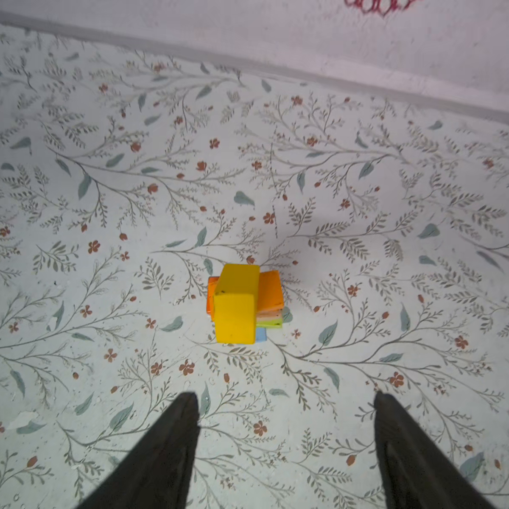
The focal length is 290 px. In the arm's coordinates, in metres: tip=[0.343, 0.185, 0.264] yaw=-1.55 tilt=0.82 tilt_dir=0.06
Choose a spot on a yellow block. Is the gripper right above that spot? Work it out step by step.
Yellow block: at (236, 287)
Going straight down, the gripper lands at: (291, 374)
Gap right in the image ≈ -0.037 m
Gap up in the image ≈ 0.061 m
Image right, in the arm's axes = (cos(yaw), sin(yaw)) = (cos(-1.55), sin(-1.55)) = (0.021, -1.000)
Image up, in the arm's axes = (-sin(yaw), cos(yaw)) = (1.000, 0.021)
Move = gap right × image right + gap up × image up = -0.037 × (0.021, -1.000) + 0.061 × (1.000, 0.021) = (0.060, 0.038) m
Target = tip + move = (0.343, 0.185) + (0.060, 0.038) = (0.403, 0.223) m
Length of the move = √(0.060² + 0.038²) = 0.071 m
Lined up (within 0.02 m)? 0.071 ≥ 0.02, so no
